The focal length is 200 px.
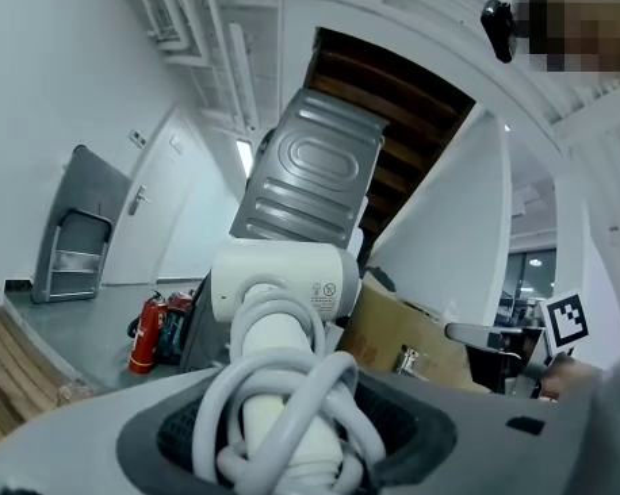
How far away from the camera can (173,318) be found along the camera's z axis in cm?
109.9

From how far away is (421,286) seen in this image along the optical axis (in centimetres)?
149.4

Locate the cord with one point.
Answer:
[290,417]

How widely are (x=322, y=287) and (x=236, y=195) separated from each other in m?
4.788

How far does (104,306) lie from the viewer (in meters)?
1.211

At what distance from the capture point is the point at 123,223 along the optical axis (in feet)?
5.360

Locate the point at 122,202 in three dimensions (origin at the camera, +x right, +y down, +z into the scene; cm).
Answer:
(-162.5, -44.2, 136.4)

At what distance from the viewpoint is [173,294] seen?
46.36 inches

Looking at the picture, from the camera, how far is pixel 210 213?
359.6cm

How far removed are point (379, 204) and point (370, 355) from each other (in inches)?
69.73

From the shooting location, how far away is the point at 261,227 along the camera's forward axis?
79.9 cm

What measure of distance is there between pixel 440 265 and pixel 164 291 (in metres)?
3.058

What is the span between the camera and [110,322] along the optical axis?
105.9 cm

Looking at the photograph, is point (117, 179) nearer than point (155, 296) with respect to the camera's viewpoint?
No

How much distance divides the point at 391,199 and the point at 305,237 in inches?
66.60

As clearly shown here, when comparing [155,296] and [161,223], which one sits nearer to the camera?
[155,296]

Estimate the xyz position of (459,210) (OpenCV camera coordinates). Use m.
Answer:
(1.117, -0.294, 1.366)
